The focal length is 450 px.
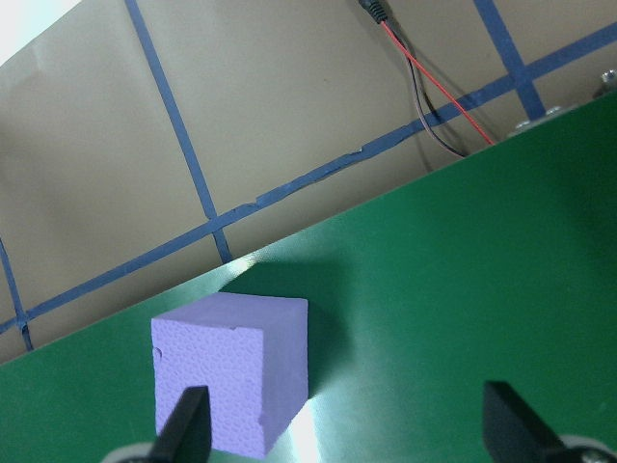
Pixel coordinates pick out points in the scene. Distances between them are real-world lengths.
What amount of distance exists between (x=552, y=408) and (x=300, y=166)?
0.216 meters

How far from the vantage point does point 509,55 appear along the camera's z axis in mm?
277

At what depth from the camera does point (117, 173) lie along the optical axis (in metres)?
0.392

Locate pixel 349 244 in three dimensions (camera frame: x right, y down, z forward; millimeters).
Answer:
(20, 8, 246)

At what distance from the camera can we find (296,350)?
0.791ft

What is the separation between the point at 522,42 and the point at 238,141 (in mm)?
206

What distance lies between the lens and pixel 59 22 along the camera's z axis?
41.1 centimetres

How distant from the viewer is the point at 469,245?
22.4cm

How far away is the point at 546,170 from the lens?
0.210 meters

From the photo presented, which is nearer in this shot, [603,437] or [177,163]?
[603,437]

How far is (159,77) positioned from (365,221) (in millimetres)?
238

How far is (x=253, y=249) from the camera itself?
0.347 m

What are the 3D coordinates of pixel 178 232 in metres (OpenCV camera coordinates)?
(-0.111, 0.002, 0.371)

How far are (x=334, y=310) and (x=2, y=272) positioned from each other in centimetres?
38.2

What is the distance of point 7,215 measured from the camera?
0.444 meters

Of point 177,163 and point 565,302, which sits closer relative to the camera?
point 565,302

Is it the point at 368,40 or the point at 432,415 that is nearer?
the point at 432,415

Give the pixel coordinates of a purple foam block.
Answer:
(231, 382)
